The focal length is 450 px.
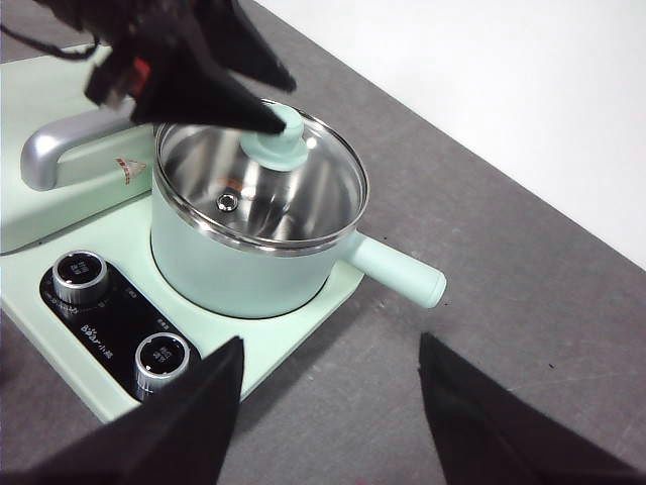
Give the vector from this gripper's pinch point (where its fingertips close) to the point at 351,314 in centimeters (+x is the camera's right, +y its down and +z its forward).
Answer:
(2.0, 4.4, 33.1)

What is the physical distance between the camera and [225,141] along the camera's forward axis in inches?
14.04

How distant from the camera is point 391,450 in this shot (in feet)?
1.24

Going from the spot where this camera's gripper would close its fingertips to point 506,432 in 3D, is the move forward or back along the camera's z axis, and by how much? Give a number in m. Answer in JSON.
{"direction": "back", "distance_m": 0.048}

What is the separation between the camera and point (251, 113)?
265mm

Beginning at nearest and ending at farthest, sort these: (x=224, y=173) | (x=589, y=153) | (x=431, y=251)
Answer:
(x=224, y=173)
(x=431, y=251)
(x=589, y=153)

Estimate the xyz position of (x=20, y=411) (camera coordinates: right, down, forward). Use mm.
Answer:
(-212, 117, 311)

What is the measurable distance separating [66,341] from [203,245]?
0.11m

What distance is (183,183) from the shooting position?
13.68 inches

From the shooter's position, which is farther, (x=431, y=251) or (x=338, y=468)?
(x=431, y=251)

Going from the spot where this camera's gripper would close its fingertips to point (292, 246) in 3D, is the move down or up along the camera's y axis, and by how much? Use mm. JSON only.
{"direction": "up", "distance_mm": 27}

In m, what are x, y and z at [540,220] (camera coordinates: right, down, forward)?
(0.308, -0.030, 0.672)

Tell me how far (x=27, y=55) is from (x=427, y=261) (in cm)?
54.9

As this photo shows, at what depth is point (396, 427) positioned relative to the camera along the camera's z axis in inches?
15.42

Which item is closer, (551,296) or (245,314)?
(245,314)

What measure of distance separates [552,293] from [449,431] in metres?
0.54

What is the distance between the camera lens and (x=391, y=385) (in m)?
0.42

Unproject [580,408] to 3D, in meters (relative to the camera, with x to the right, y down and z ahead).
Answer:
(0.256, 0.172, 0.468)

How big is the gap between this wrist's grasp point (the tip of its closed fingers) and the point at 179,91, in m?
0.18

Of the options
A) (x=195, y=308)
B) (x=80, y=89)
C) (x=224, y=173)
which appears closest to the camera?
(x=195, y=308)

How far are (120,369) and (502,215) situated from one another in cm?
53.2

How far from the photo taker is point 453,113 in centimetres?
73.5

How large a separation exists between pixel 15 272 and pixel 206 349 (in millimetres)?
140

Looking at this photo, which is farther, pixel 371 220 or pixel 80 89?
pixel 371 220

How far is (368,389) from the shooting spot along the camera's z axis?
1.335 feet

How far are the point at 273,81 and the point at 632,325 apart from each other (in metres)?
0.55

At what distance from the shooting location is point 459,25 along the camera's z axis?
669 millimetres
